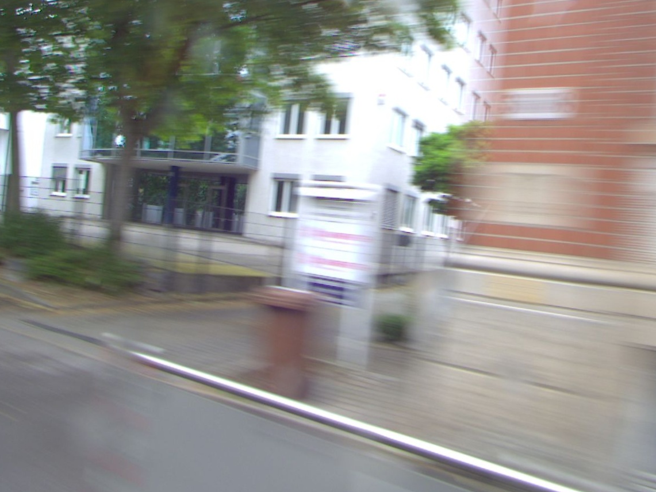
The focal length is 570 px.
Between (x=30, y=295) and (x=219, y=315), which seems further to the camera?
(x=219, y=315)

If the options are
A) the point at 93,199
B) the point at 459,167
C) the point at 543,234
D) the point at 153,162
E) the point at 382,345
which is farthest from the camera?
the point at 93,199

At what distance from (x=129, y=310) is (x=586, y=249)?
22.4 ft

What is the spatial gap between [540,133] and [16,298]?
7318 millimetres

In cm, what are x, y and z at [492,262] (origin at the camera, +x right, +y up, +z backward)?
(106, -10, -364)

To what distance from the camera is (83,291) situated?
841 centimetres

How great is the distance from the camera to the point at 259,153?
25192 mm

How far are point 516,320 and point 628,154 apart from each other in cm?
118

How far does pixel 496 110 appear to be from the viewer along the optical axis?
3.77 m

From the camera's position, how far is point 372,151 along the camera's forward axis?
2229cm

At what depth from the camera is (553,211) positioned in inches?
140

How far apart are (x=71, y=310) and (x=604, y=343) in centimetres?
681

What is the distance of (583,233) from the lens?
3451 millimetres

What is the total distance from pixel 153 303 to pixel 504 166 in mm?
6733

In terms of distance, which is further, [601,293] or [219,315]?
[219,315]

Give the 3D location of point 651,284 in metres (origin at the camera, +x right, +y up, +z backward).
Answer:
(1.87, -0.22, -3.28)

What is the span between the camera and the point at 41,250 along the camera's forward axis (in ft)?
31.2

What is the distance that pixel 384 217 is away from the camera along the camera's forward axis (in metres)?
24.0

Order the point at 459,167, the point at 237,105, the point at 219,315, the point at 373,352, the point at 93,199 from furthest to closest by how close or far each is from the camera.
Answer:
the point at 93,199 > the point at 459,167 > the point at 237,105 > the point at 219,315 > the point at 373,352

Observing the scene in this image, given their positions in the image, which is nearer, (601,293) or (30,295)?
(601,293)

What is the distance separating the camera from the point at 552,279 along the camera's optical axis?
11.4 ft

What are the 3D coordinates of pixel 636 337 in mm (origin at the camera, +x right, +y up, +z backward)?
(1804, -515, -3320)

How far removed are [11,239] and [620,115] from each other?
928 centimetres
